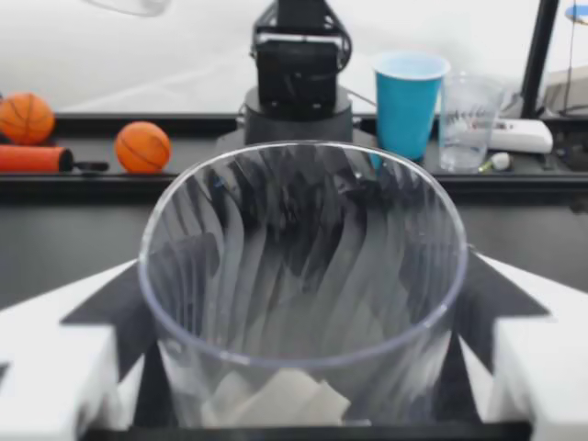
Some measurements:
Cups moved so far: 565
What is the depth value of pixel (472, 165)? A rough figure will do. about 71 cm
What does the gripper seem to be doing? It seems to be holding or moving a clear plastic container.
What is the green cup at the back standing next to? It's blue, not green; it's beside a clear cup.
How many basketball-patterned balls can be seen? Two balls.
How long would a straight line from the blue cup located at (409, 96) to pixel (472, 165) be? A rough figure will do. about 12 cm
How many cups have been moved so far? So far, 565 cups have been moved.
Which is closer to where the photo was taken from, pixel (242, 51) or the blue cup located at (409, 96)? the blue cup located at (409, 96)
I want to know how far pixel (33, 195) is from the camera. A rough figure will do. about 64 cm
